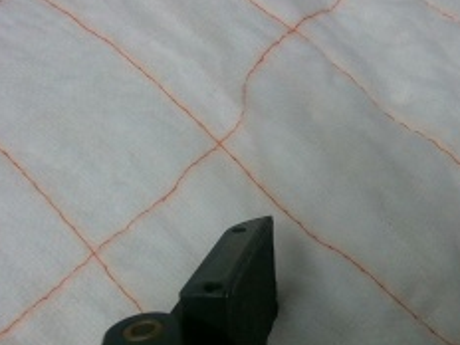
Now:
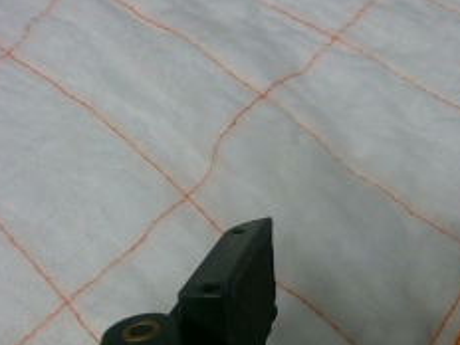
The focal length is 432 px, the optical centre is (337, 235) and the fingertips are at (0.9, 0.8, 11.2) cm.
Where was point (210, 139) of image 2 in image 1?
[239, 78]
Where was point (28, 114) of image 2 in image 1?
[48, 50]
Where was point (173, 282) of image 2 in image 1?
[207, 236]
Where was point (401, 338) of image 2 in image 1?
[452, 298]
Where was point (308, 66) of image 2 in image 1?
[338, 2]
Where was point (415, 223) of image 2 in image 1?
out of view
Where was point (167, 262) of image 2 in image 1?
[200, 214]
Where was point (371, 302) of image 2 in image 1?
[420, 259]
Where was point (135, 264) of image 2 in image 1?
[166, 215]
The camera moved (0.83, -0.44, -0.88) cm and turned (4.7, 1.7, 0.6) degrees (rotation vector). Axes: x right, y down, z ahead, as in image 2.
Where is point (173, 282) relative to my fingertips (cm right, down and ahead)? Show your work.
In image 1: (207, 236)
Lens distortion: small
Without the rotation = (207, 236) rotated by (-4.7, -1.7, -0.6) degrees = (193, 273)
Parallax in x = 193 - 173 = 20 px
Pixels from centre = 193 - 337 = -144 px
Depth = (focal length · move right - pixels from centre · move ahead) / parallax = (432 · 0.83 - (-144) · (-0.88)) / 20 = (358.56 - 126.72) / 20 = 231.84 / 20 = 11.6 cm
Right of the camera = (x - centre x) · depth / focal length = (173 - 337) · 11.6 / 432 = -4.4 cm
Down from the camera = (y - centre y) · depth / focal length = (282 - 235) · 11.6 / 432 = 1.3 cm
From the fingertips = (right, down, depth) - fingertips = (-4.4, 1.3, 11.6) - (0.9, 0.8, 11.2) = (-5.3, 0.5, 0.4) cm
Between the fingers? no
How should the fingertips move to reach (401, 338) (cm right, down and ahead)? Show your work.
In image 1: (452, 298)
Lens distortion: small
Without the rotation = (452, 298) rotated by (-4.7, -1.7, -0.6) degrees = (441, 333)
Parallax in x = 441 - 401 = 40 px
Pixels from centre = 441 - 337 = 104 px
Depth = (focal length · move right - pixels from centre · move ahead) / parallax = (432 · 0.83 - 104 · (-0.88)) / 40 = (358.56 - (-91.52)) / 40 = 450.08 / 40 = 11.3 cm
Right of the camera = (x - centre x) · depth / focal length = (401 - 337) · 11.3 / 432 = 1.7 cm
Down from the camera = (y - centre y) · depth / focal length = (338 - 235) · 11.3 / 432 = 2.7 cm
From the fingertips = (right, down, depth) - fingertips = (1.7, 2.7, 11.3) - (0.9, 0.8, 11.2) = (0.8, 1.9, 0.1) cm
Between the fingers? maybe
